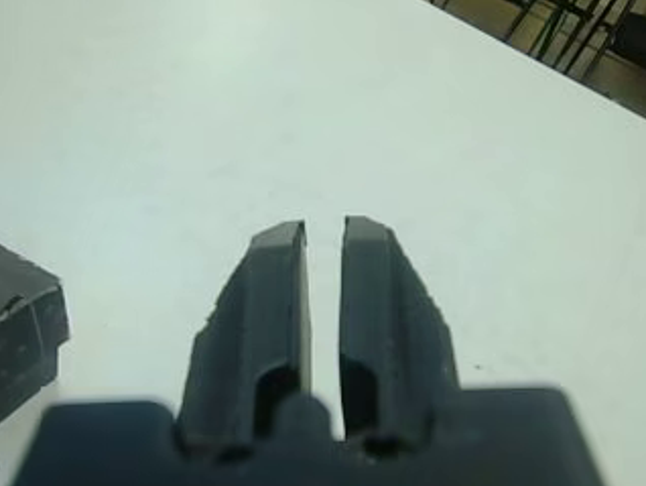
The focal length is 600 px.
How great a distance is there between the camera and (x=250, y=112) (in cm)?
36.6

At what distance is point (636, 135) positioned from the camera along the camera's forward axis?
532 millimetres

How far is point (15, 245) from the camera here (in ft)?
0.79

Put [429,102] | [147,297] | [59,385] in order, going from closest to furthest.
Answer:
[59,385]
[147,297]
[429,102]

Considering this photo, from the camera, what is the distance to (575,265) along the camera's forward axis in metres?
0.35

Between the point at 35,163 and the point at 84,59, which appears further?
the point at 84,59

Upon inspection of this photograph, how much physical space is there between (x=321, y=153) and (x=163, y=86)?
0.332 ft

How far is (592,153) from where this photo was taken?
0.47 m

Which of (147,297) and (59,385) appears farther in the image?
(147,297)

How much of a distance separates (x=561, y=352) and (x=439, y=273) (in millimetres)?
70

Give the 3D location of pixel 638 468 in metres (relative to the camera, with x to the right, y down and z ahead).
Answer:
(0.136, 0.097, 0.258)

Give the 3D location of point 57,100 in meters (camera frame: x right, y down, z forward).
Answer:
(-0.139, -0.075, 0.318)

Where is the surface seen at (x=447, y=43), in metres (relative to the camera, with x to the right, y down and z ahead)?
(0.113, -0.180, 0.550)

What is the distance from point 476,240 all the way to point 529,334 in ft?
0.21

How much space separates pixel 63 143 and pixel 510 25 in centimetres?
260.4

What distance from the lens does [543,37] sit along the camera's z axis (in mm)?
2569

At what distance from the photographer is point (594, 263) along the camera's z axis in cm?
36.3

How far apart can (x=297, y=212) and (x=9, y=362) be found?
16.4 cm

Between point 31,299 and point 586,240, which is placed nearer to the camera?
point 31,299

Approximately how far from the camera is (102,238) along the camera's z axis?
0.845 feet

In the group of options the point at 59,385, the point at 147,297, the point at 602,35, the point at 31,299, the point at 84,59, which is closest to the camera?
the point at 31,299

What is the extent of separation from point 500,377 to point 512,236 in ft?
0.37

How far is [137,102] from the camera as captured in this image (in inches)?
13.30
